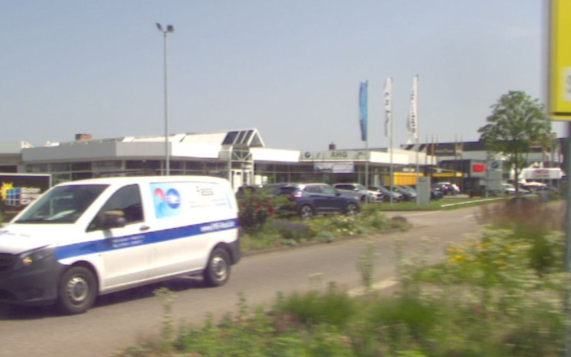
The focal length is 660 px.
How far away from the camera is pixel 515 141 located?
78.8 metres

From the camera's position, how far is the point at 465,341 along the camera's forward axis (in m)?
6.97

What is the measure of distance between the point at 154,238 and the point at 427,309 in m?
4.49

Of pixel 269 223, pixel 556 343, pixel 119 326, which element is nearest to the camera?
pixel 556 343

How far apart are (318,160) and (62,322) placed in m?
58.7

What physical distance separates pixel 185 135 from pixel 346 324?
5107 centimetres

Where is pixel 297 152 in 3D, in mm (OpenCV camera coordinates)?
(901, -2447, 65582)

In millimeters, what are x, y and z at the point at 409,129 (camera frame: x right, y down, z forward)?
(7336, -2812, 42563)

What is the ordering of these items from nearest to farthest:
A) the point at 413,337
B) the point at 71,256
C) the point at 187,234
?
the point at 413,337 < the point at 71,256 < the point at 187,234

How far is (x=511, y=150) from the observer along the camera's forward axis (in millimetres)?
75815

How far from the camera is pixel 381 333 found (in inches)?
276

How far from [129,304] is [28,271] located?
176cm

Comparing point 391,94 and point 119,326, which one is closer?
point 119,326

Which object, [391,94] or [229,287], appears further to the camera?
[391,94]

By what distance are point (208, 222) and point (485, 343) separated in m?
5.40

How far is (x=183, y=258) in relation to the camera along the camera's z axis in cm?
1060

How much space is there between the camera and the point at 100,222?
917cm

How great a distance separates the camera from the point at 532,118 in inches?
2962

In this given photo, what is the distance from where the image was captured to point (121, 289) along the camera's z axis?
9.52 meters

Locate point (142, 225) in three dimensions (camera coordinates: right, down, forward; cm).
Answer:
(-218, 68, 989)

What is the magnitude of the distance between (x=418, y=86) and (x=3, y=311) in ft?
123

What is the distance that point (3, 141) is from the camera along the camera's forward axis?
52.4 metres

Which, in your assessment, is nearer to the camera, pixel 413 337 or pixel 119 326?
pixel 413 337
